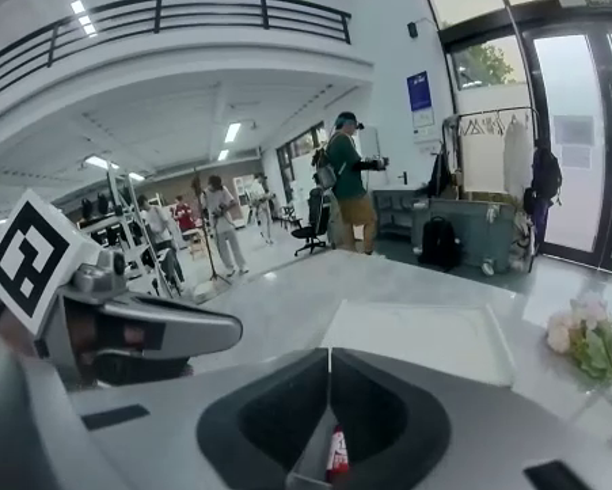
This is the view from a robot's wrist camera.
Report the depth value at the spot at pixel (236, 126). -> Depth: 3314mm.
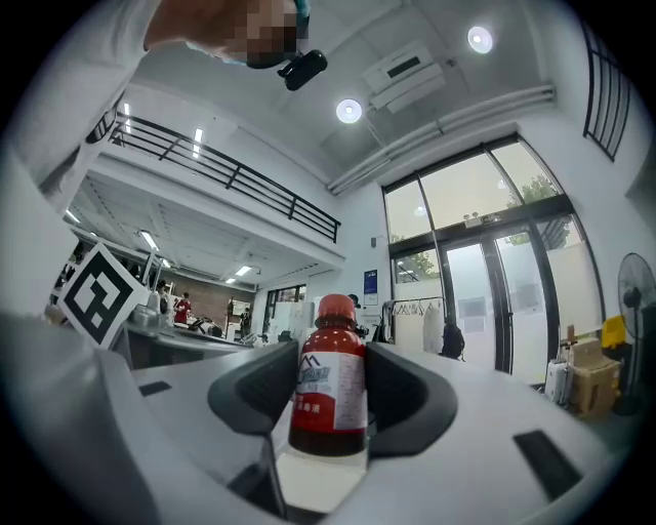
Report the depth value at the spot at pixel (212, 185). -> Depth: 1745mm.
